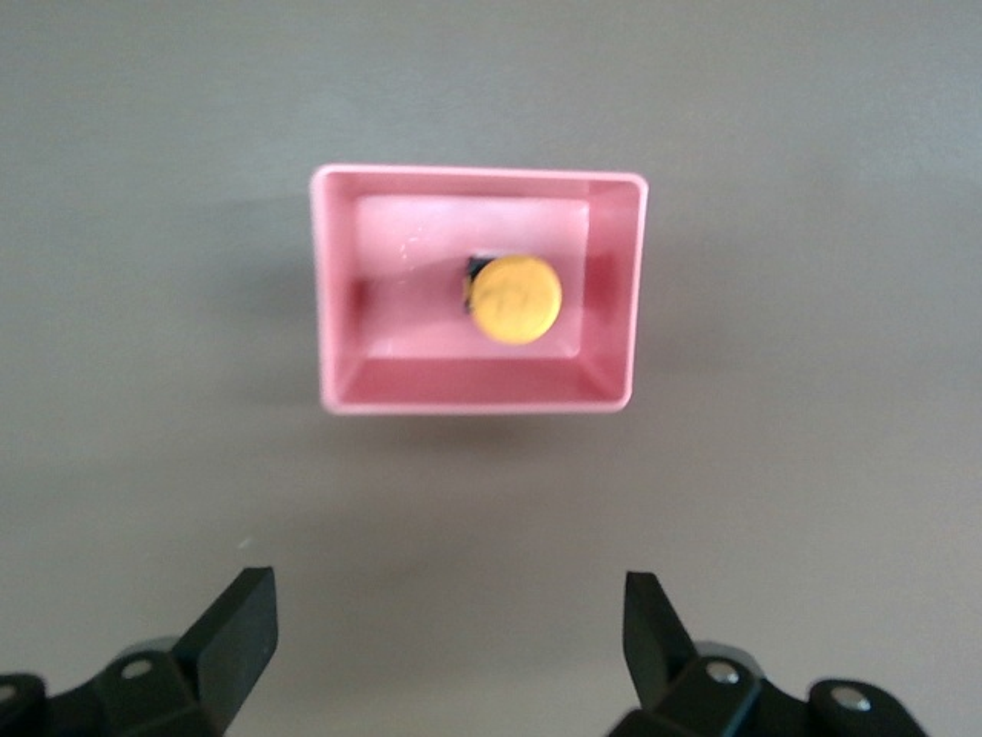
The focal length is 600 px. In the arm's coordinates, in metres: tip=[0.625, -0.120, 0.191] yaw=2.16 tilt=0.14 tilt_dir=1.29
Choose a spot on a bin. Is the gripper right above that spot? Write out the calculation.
Bin: pixel (461, 387)
Going straight down, the gripper lands at: (442, 400)
Offset right in the image ≈ 0.009 m
Offset up in the image ≈ 0.019 m
Image right, in the arm's axes = (cos(yaw), sin(yaw)) = (cos(2.16), sin(2.16)) = (-0.556, 0.831)
Image up, in the arm's axes = (-sin(yaw), cos(yaw)) = (-0.831, -0.556)
Move = offset right × image right + offset up × image up = 0.009 × (-0.556, 0.831) + 0.019 × (-0.831, -0.556) = (-0.021, -0.003) m
Goal = tip + move = (0.625, -0.120) + (-0.021, -0.003) = (0.604, -0.123) m
Length of the move = √((-0.021)² + (-0.003)²) = 0.021 m
Lined up (within 0.02 m)? 0.021 ≥ 0.02, so no
